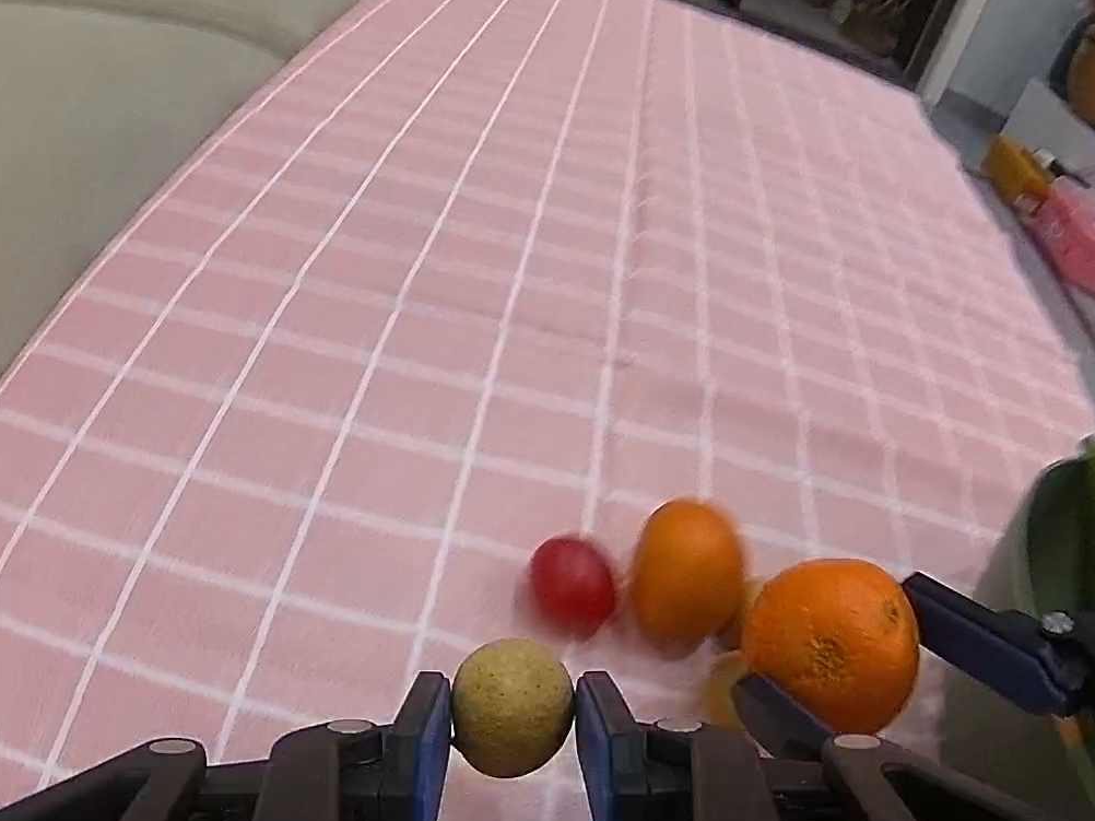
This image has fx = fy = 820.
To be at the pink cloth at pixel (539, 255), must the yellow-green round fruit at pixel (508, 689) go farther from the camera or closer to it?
Farther.
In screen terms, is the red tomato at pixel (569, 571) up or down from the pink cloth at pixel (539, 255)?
Down.
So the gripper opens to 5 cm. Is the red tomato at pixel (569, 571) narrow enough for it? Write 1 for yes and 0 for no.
1
